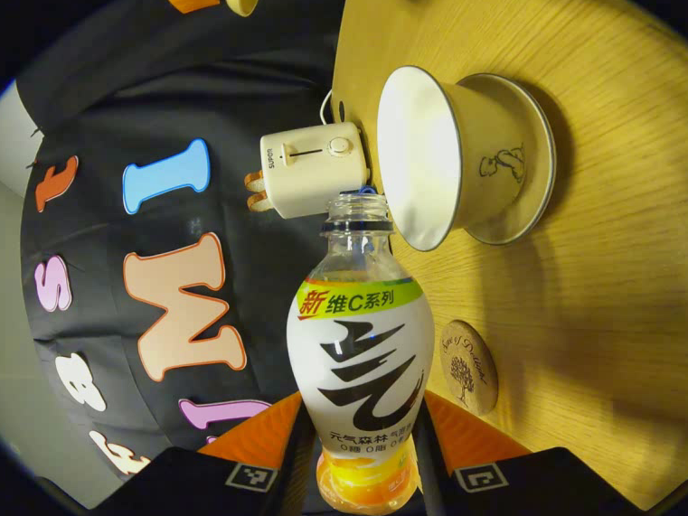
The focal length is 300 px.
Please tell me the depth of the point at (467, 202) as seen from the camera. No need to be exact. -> 9 cm
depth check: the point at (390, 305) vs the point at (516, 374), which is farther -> the point at (516, 374)
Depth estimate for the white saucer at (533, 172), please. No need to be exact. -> 9 cm
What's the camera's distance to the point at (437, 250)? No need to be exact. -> 23 cm
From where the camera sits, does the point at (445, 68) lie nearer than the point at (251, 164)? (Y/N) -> Y
